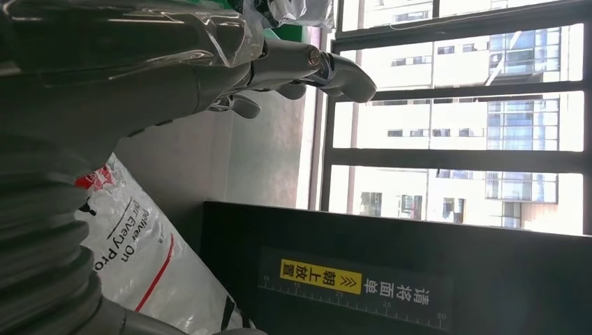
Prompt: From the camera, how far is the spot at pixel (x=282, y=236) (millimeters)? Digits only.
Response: 314

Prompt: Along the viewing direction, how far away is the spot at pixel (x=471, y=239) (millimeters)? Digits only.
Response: 244

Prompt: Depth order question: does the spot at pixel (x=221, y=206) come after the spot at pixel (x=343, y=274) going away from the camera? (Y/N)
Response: Y

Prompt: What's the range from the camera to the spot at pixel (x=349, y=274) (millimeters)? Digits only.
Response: 281

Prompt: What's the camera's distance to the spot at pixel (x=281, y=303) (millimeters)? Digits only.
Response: 308

